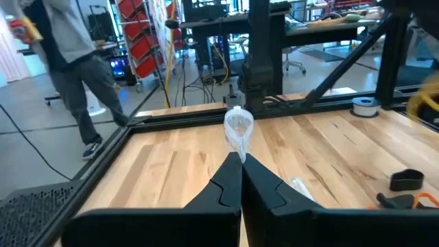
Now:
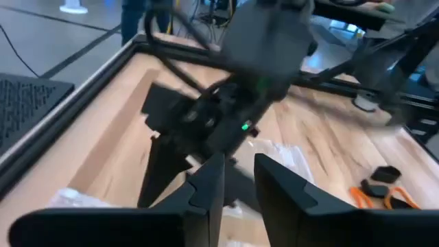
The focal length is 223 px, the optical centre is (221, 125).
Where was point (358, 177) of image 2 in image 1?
[373, 192]
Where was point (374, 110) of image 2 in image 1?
[377, 113]
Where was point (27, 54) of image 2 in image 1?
[61, 162]
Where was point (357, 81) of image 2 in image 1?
[352, 91]
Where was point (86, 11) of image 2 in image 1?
[104, 110]
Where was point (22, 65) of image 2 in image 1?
[56, 174]
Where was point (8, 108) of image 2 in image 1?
[32, 219]
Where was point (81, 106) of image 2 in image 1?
[80, 201]
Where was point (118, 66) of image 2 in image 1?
[115, 153]
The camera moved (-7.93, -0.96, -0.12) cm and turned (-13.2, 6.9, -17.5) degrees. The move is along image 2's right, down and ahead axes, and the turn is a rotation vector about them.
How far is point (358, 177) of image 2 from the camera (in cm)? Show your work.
In image 1: (373, 192)
Lens distortion: small
Without the rotation = (373, 192) rotated by (13.2, -6.9, 17.5) degrees = (313, 170)
Parallax in x = 313 − 358 = -45 px
Pixels from centre = 313 − 221 = 92 px
Depth = (focal length × move right − pixels from centre × move ahead) ÷ parallax = (223 × (-7.93) − 92 × (-0.12)) ÷ (-45) = (-1768.39 − (-11.04)) ÷ (-45) = -1757.35 ÷ (-45) = 39.1 cm
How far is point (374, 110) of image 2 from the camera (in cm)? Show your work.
In image 1: (377, 113)
Lens distortion: small
Without the rotation = (377, 113) rotated by (13.2, -6.9, 17.5) degrees = (346, 105)
Parallax in x = 346 − 374 = -28 px
Pixels from centre = 346 − 221 = 125 px
Depth = (focal length × move right − pixels from centre × move ahead) ÷ parallax = (223 × (-7.93) − 125 × (-0.12)) ÷ (-28) = (-1768.39 − (-15)) ÷ (-28) = -1753.39 ÷ (-28) = 62.6 cm
